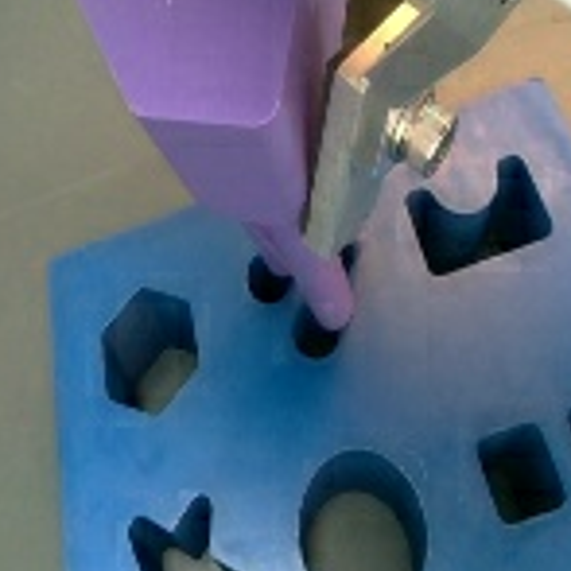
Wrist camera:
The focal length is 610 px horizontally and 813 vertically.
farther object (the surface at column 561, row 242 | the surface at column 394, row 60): The surface at column 561, row 242
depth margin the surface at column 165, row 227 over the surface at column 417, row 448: 1.6 inches
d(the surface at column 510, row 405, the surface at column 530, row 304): 1.3 inches
